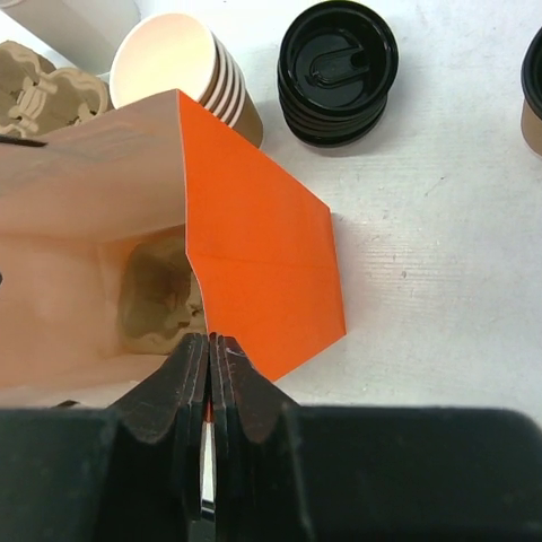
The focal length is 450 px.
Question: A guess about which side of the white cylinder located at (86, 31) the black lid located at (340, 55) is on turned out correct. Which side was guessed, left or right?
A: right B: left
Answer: A

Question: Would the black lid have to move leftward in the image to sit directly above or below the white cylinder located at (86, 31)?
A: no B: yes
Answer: B

